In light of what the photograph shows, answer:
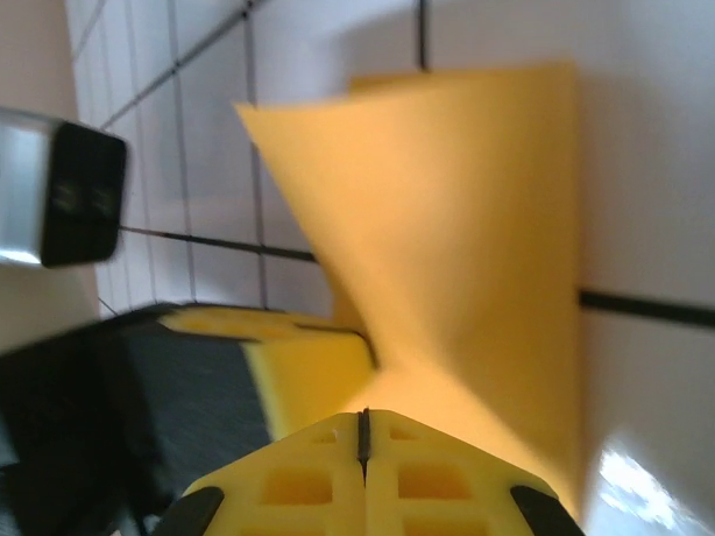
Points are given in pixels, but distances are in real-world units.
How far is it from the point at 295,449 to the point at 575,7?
0.094 metres

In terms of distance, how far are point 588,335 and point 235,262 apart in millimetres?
174

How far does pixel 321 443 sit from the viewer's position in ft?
0.253

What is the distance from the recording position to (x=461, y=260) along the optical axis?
11.0cm

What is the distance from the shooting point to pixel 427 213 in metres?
0.114

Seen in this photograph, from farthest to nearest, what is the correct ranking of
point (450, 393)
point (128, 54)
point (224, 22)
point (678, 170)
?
point (128, 54) → point (224, 22) → point (450, 393) → point (678, 170)

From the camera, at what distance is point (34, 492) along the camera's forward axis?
106 mm

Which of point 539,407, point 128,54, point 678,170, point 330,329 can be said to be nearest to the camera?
point 678,170

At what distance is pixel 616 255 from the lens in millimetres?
85

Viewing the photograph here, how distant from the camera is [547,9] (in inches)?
3.55

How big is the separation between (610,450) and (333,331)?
81 millimetres

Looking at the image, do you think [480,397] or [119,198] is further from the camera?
[119,198]

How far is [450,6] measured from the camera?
0.109 metres

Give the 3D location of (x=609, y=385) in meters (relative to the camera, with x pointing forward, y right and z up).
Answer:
(0.089, 0.049, -0.023)

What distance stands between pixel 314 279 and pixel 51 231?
8.4cm

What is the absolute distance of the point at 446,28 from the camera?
11.0 cm

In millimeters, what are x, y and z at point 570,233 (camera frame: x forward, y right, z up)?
(92, 42, 7)

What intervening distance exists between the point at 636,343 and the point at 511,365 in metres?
0.027

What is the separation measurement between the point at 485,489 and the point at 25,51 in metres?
0.731

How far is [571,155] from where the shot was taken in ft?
0.294

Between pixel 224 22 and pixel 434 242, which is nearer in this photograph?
pixel 434 242

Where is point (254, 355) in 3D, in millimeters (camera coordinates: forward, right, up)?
(120, -27, -23)

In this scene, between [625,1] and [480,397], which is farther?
[480,397]
